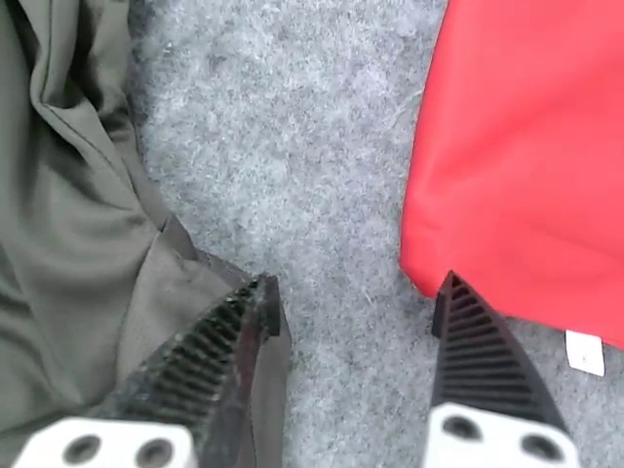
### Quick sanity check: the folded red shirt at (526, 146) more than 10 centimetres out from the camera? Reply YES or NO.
YES

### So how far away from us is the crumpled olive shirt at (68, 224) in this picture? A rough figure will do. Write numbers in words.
Thirteen centimetres

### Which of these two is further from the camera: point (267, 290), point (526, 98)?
Point (526, 98)

